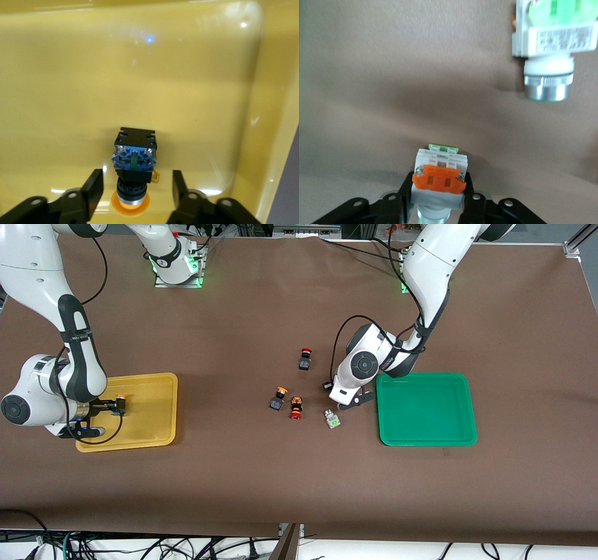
Find the depth of the yellow-capped button at pixel [134, 159]. A rough figure will do.
About 15 cm.
Determine, in the wrist camera frame, whether the TCP must shift up or down to point straight at the yellow-capped button at pixel [134, 159].
Up, in the camera frame.
